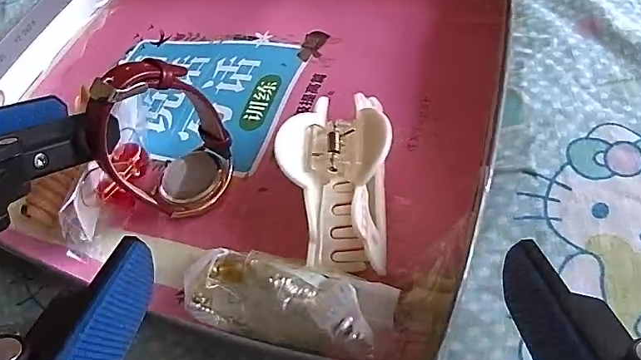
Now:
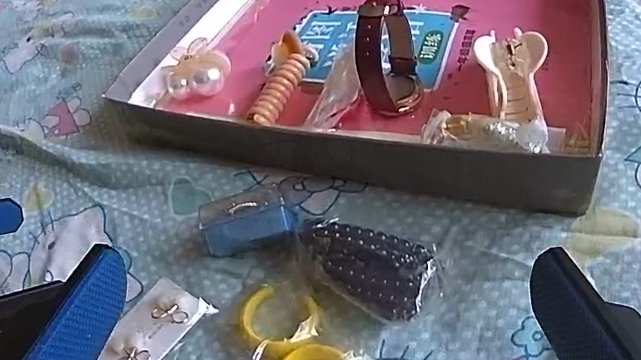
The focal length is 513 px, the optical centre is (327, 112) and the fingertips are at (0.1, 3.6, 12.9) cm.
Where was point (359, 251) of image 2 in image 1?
out of view
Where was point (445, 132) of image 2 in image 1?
[213, 282]
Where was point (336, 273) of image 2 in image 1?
out of view
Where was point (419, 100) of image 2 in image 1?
[224, 191]
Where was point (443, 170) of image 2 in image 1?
[214, 335]
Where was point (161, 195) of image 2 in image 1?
out of view
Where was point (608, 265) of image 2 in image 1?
out of view
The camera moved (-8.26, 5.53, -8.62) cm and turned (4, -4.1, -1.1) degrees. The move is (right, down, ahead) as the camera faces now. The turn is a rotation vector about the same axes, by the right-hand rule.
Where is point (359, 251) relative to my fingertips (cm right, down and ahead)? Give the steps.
In image 1: out of view, so can't triangulate
Depth by eye ≈ 22.1 cm
Right of the camera = (x - centre x) * depth / focal length = (359 - 327) * 22.1 / 513 = 1.4 cm
Down from the camera = (y - centre y) * depth / focal length = (251 - 112) * 22.1 / 513 = 6.0 cm
From the fingertips = (right, down, depth) - fingertips = (1.4, 6.0, 22.1) - (0.1, 3.6, 12.9) = (1.3, 2.4, 9.2) cm
Between the fingers? no
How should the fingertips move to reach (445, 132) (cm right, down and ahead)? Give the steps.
In image 1: (213, 282)
Lens distortion: small
With the camera's turn undone = (213, 282) rotated by (-4, 4.1, 1.1) degrees = (245, 318)
Shift in x = 245 - 445 = -200 px
Pixels from centre = 245 - 327 = -82 px
Depth = (focal length * move right - pixels from centre * move ahead) / shift = (513 * (-8.26) - (-82) * (-8.62)) / (-200) = (-4237.38 - 706.84) / (-200) = -4944.22 / (-200) = 24.7 cm
Right of the camera = (x - centre x) * depth / focal length = (445 - 327) * 24.7 / 513 = 5.7 cm
Down from the camera = (y - centre y) * depth / focal length = (132 - 112) * 24.7 / 513 = 1.0 cm
From the fingertips = (right, down, depth) - fingertips = (5.7, 1.0, 24.7) - (0.1, 3.6, 12.9) = (5.6, -2.6, 11.8) cm
Between the fingers? no
